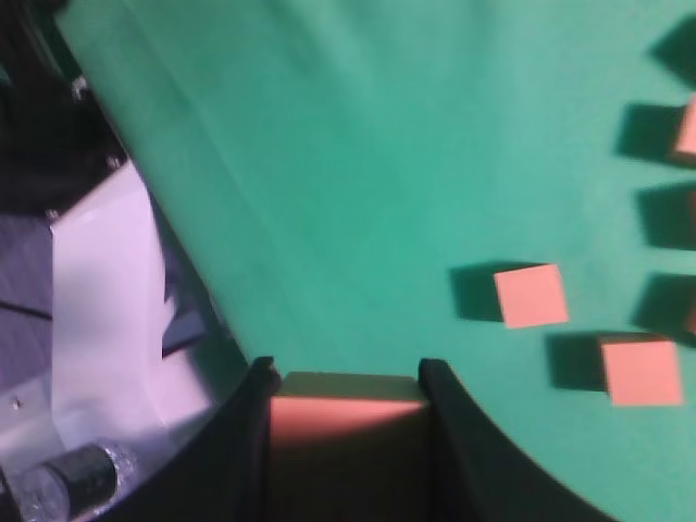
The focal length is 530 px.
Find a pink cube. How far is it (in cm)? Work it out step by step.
Location: (530, 293)
Opposite edges: (526, 267), (536, 325)
Apparent size = √((536 - 526)² + (325 - 267)²) = 59 px
Actual size ≈ 3.1 cm
Distance from the camera = focal length × actual size / apparent size = 530 × 3.1 / 59 = 27.8 cm
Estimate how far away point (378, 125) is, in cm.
34.8
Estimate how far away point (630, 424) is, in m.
0.290
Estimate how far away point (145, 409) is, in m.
0.482
